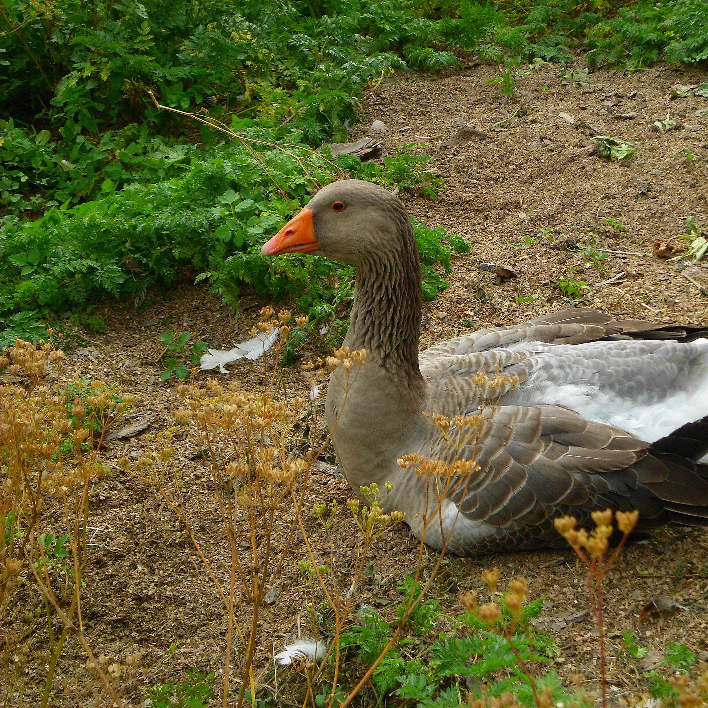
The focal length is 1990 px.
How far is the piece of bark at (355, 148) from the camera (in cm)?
326.0
